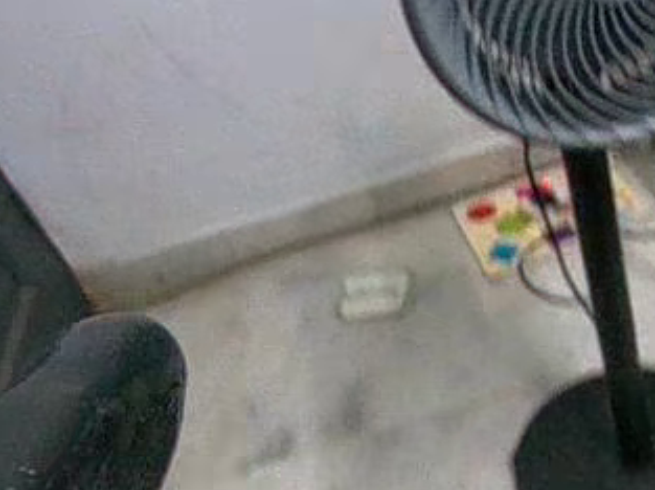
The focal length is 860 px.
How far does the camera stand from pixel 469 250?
131.0 centimetres

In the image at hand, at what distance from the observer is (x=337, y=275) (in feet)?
4.482

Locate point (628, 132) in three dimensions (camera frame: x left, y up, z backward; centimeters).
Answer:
(-20.0, 7.4, -56.4)

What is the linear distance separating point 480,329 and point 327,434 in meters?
0.259

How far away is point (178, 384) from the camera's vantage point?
10.0 centimetres

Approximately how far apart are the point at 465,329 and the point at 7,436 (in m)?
1.152

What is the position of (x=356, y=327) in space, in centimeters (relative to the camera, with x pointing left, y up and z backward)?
(-4.3, -12.5, -126.7)

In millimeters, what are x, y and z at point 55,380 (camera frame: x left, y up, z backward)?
(25, -12, -79)

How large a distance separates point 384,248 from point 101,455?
1.308 m

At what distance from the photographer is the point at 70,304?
1414 millimetres

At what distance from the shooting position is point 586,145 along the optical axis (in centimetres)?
57.0

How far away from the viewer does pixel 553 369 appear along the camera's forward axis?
1.096 meters

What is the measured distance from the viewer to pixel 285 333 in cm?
130.7

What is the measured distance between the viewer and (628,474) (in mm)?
930

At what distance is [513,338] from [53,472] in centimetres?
113.0

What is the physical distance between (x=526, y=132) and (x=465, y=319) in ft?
2.230

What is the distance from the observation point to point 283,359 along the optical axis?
49.86 inches
